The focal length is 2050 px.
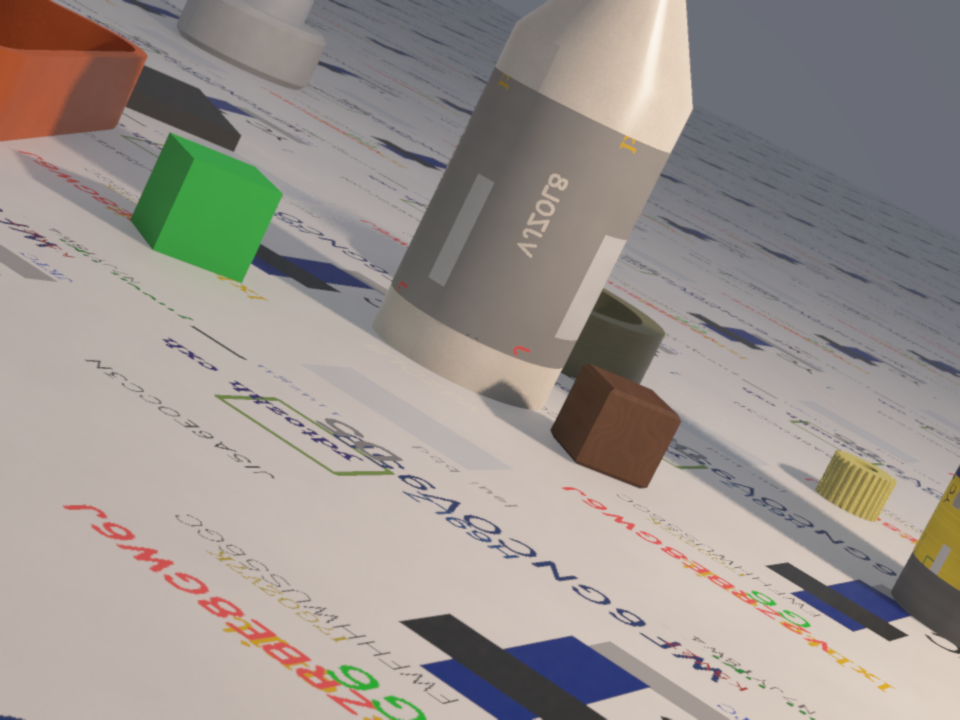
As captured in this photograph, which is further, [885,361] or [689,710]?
[885,361]

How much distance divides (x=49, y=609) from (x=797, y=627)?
26.9 cm

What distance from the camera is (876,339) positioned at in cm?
144.8

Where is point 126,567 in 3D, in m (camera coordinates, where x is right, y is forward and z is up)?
(-0.062, 0.361, -0.037)

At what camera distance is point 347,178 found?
96.4 centimetres

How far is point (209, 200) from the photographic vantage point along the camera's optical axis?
618 millimetres

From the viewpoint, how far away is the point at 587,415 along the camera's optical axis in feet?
2.008

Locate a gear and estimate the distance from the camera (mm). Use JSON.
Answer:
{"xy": [856, 485], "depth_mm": 744}

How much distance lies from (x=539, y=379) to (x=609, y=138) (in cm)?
8.1

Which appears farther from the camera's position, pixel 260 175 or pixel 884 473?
pixel 884 473

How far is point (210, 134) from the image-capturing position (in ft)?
2.856

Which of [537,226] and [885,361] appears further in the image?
[885,361]

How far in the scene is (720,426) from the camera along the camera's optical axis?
0.793m

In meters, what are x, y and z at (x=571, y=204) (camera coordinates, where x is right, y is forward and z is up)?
(0.028, 0.628, 0.048)

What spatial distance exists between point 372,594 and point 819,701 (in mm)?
134

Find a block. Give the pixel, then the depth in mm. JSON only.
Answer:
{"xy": [615, 426], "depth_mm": 608}

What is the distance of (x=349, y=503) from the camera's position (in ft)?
1.515

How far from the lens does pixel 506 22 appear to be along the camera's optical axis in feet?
14.789

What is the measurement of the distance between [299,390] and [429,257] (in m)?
0.116
